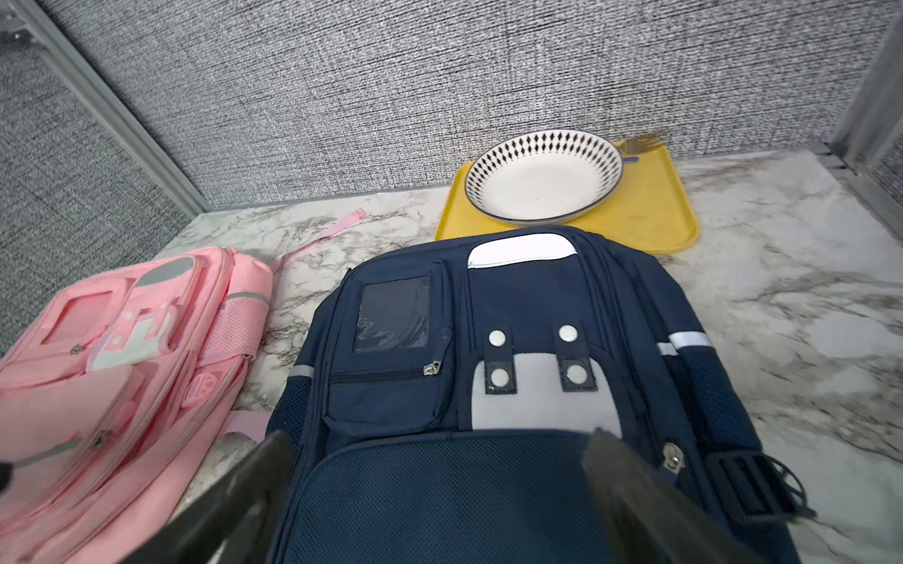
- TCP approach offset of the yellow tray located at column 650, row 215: 0.307m
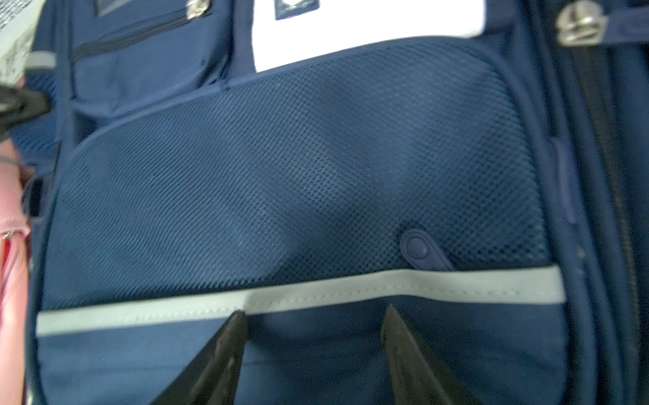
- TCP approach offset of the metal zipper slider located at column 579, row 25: 0.028m
